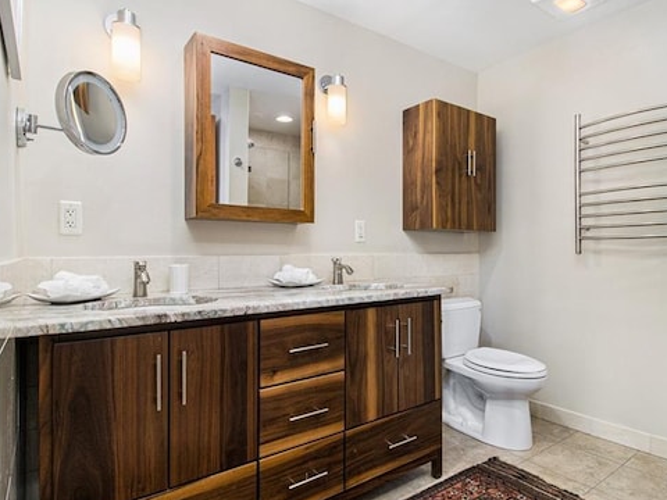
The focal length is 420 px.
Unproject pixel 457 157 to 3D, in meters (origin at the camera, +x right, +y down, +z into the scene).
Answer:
(0.77, -0.57, 2.54)

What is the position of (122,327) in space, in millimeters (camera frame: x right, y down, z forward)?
(-563, 208, 1179)

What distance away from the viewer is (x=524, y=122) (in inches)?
106

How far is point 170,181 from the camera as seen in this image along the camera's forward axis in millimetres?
1834

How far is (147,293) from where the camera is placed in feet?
5.74

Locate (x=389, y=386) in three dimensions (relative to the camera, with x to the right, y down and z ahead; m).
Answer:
(0.24, 0.57, 1.74)

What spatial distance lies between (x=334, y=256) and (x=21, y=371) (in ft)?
4.64

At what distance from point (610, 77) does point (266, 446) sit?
2.56m

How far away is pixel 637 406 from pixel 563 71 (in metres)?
1.97

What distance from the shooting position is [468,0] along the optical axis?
7.11 feet

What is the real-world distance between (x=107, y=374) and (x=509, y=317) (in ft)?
7.86

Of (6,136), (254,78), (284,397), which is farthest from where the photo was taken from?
(254,78)

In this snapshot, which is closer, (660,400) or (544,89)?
(660,400)

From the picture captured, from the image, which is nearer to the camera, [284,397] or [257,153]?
[284,397]

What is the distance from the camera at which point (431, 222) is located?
2.44 metres

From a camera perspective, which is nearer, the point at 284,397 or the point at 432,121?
the point at 284,397

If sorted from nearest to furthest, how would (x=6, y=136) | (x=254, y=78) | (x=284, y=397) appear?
(x=6, y=136)
(x=284, y=397)
(x=254, y=78)

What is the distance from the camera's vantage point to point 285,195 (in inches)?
80.7

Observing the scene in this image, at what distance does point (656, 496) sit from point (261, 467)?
168 cm

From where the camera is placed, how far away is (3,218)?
108cm

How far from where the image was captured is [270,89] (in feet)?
6.57

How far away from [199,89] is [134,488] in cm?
144

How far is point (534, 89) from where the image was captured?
2640mm
